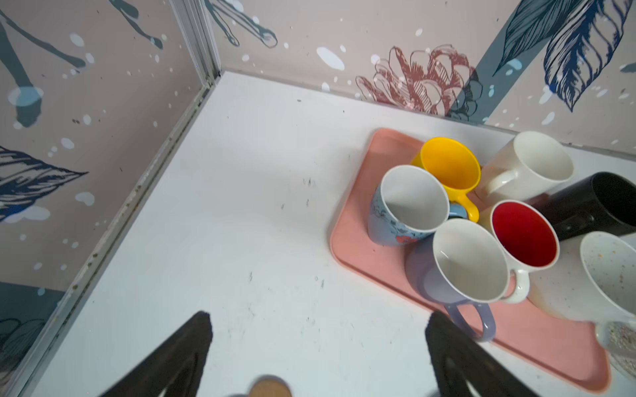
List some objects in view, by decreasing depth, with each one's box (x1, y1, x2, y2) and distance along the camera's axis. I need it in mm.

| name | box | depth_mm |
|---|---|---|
| white mug | [475, 131, 574, 205] | 339 |
| yellow mug | [411, 137, 481, 222] | 319 |
| blue floral mug | [367, 165, 466, 246] | 302 |
| purple mug | [405, 219, 509, 342] | 299 |
| white mug | [478, 200, 560, 304] | 295 |
| pink tray | [330, 129, 611, 393] | 293 |

